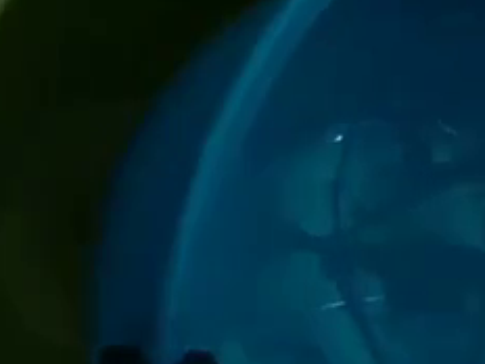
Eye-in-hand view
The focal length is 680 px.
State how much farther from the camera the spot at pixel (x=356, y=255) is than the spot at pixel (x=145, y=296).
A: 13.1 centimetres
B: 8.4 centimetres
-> B: 8.4 centimetres
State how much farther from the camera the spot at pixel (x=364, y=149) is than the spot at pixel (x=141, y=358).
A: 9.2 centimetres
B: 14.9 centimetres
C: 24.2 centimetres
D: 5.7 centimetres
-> A: 9.2 centimetres
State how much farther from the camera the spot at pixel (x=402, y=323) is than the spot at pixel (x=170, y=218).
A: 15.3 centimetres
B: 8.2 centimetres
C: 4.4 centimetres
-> B: 8.2 centimetres
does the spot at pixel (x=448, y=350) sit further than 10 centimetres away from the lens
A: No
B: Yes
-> B: Yes
